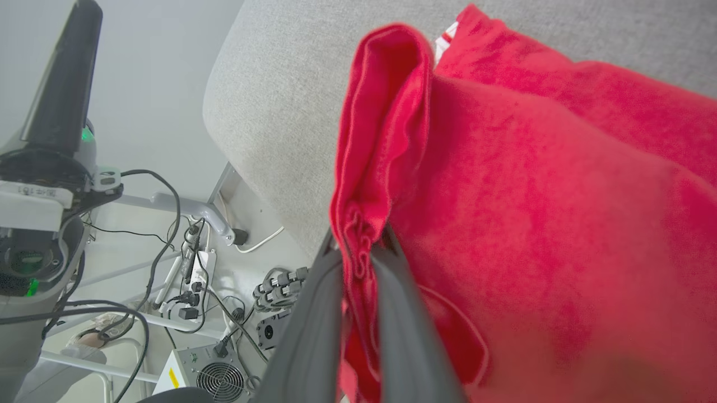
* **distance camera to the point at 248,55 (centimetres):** 35
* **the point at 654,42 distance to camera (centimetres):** 11
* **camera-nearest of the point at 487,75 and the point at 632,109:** point at 632,109
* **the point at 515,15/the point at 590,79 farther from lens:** point at 515,15
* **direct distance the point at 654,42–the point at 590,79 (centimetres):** 3
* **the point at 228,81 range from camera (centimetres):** 38
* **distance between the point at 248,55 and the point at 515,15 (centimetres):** 31
